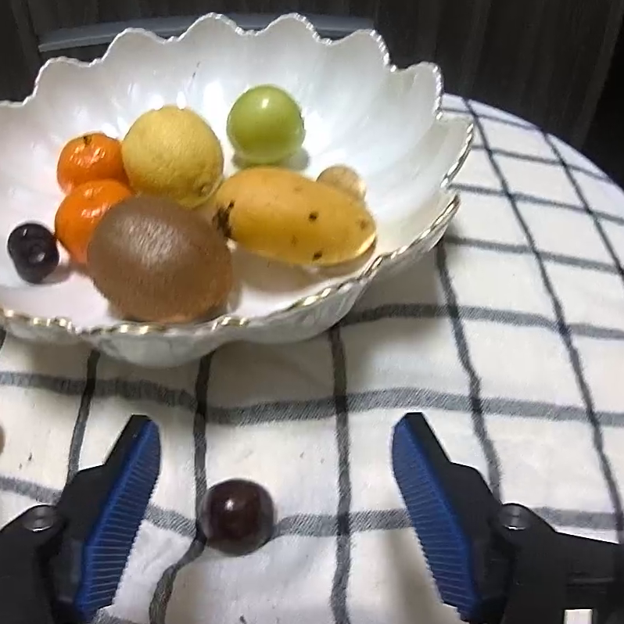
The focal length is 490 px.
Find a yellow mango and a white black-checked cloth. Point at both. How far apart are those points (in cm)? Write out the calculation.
Yellow mango: pixel (287, 218), depth ≈ 19.8 cm
White black-checked cloth: pixel (539, 338), depth ≈ 21.7 cm
Difference in the image plane ≈ 13.8 cm
Depth difference = 21.7 - 19.8 = 1.9 cm
Total distance = √(difference in the image plane² + depth difference²) = √(13.8² + 1.9²) = 13.9 cm
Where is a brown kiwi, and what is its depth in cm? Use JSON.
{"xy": [160, 263], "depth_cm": 18.7}
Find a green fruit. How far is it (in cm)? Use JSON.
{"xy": [265, 119], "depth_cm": 26.4}
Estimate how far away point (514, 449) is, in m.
0.181
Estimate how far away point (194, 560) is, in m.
0.157
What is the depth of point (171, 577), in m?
0.152
